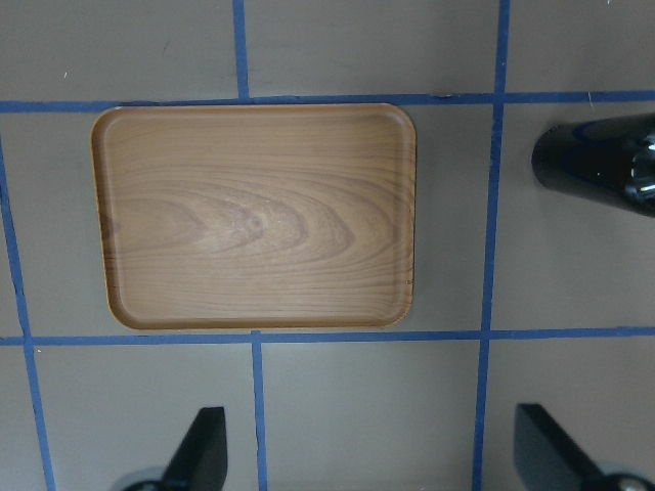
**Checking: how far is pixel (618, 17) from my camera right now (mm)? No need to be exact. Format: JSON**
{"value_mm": 436}

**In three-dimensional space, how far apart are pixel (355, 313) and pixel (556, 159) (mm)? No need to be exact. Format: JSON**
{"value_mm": 239}

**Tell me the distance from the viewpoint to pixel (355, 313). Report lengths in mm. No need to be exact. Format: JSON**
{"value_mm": 495}

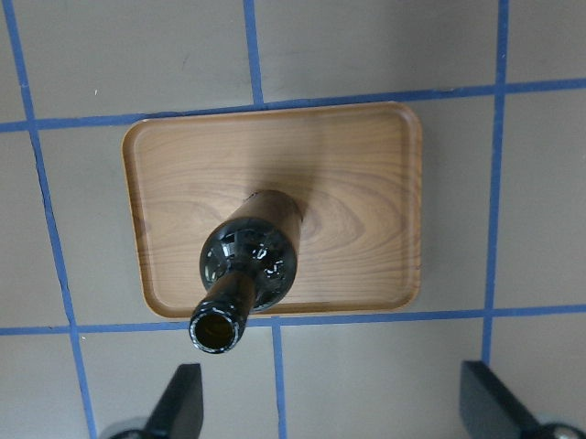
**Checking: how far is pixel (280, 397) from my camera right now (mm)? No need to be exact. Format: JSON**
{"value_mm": 518}

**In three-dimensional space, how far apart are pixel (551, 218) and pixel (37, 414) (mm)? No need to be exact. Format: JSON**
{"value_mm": 659}

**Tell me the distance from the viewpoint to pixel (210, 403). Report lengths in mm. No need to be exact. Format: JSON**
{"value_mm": 524}

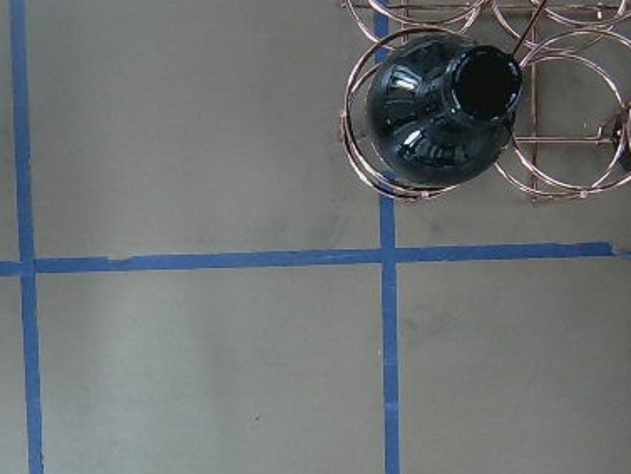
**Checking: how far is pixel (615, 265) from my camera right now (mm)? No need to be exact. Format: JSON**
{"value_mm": 526}

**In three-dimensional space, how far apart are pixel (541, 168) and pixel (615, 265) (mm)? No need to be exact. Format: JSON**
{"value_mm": 84}

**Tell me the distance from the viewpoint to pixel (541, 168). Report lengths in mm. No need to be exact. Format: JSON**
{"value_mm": 531}

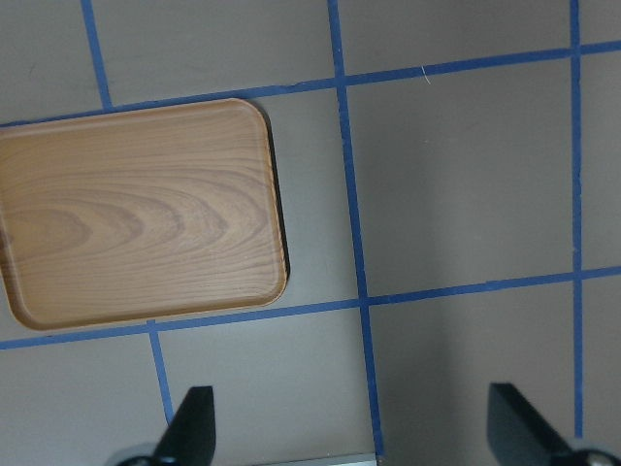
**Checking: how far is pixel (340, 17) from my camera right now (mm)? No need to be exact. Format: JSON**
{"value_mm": 451}

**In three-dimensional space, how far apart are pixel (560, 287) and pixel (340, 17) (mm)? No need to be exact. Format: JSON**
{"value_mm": 379}

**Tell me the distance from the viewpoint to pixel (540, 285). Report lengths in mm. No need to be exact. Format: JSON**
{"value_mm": 507}

